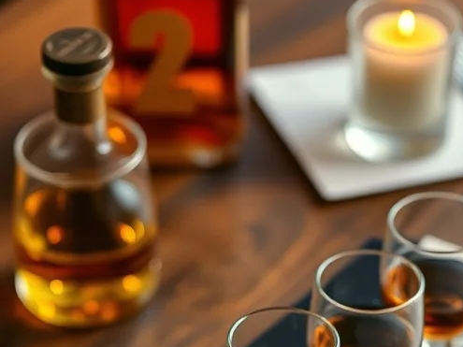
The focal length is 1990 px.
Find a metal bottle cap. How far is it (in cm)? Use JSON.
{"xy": [77, 52], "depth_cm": 100.1}
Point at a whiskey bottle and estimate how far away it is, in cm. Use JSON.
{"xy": [83, 195], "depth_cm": 104.6}
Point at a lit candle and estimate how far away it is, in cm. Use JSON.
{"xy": [400, 71], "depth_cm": 116.9}
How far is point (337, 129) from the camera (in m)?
1.241
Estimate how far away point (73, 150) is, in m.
1.049
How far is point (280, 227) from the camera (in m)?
1.162
